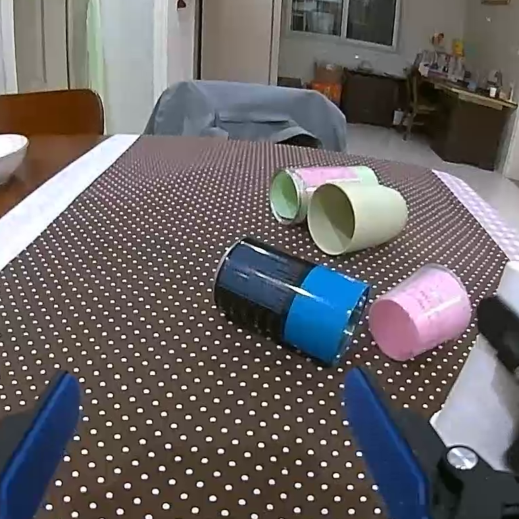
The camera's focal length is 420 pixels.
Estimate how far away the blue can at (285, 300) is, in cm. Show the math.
Actual size ~ 6.5 cm
Edges: (269, 338), (303, 259)
Apparent size = sqrt((303 - 269)**2 + (338 - 259)**2) = 86 px
Distance from the camera = focal length * actual size / apparent size = 420 * 6.5 / 86 = 31.7 cm
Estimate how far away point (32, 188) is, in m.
0.601
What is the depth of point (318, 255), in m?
0.454
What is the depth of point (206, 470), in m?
0.228
